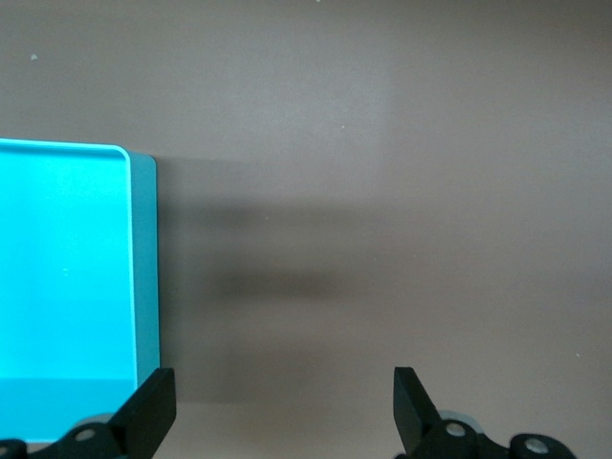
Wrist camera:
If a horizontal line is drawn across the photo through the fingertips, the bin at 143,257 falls above it.
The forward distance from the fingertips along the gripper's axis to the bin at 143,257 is 24.4 centimetres.
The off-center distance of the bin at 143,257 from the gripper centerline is 17.2 centimetres left.
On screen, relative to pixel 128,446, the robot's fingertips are higher.
